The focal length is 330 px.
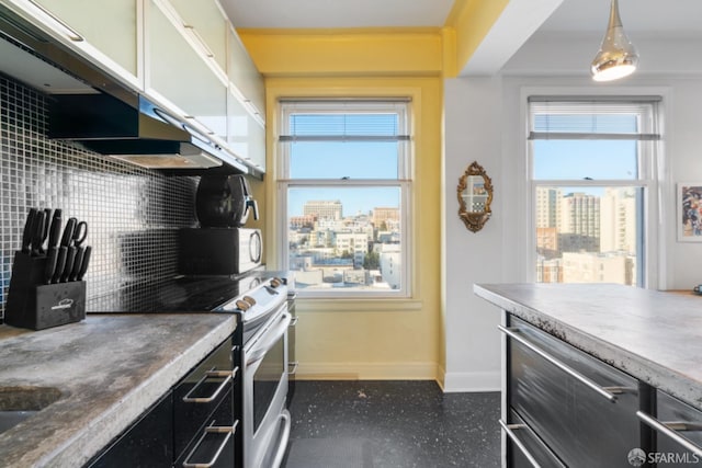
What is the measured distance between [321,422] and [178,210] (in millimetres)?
1577

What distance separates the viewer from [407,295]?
2639 millimetres

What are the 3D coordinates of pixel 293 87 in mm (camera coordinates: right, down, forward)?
(-453, -1157, 2572)

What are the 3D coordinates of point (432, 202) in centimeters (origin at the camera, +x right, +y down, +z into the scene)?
(65, -25, 260)

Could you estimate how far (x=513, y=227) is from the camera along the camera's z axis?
2.61 meters

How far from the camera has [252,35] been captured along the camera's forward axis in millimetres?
2467

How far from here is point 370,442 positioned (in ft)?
5.93

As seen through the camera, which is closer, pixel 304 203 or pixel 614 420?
pixel 614 420

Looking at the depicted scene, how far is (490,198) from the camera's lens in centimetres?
240

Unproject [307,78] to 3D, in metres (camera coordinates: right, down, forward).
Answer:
(-0.34, -1.23, 2.58)

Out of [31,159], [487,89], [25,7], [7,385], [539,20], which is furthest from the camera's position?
[487,89]

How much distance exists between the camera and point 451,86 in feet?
7.92

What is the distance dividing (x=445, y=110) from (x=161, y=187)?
1982mm

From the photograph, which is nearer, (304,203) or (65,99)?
(65,99)

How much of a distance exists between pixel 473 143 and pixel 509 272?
1066mm

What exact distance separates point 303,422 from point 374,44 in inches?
105

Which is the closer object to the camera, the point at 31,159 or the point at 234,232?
the point at 31,159

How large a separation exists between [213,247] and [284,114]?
1.31 metres

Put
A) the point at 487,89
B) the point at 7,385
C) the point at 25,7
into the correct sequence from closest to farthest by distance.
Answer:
the point at 7,385 < the point at 25,7 < the point at 487,89

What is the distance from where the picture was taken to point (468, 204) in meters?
2.40

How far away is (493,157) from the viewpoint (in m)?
2.43

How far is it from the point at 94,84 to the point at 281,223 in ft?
5.58

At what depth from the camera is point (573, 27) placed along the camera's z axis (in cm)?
240
